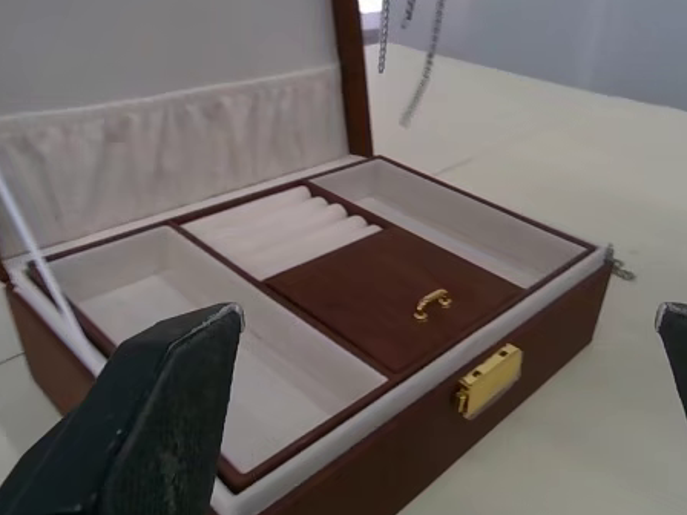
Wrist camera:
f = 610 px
Q: Relative to the camera, is the point at (183, 348) farther off than the point at (273, 313)?
[A] No
[B] Yes
A: A
Q: In this picture, how far from the camera is the point at (312, 480)?
[A] 18 cm
[B] 29 cm
A: A
Q: Camera distance of the point at (344, 189)?
[A] 38 cm
[B] 166 cm
[C] 80 cm
A: A
Q: How far back from the lens is the point at (555, 359)?
[A] 29 cm
[B] 14 cm
A: A
Q: From the camera, how far is the point at (324, 180)?
[A] 20 cm
[B] 37 cm
[C] 129 cm
[D] 69 cm
A: B
Q: Range to the point at (62, 432)?
[A] 2 cm
[B] 7 cm
[C] 3 cm
A: B
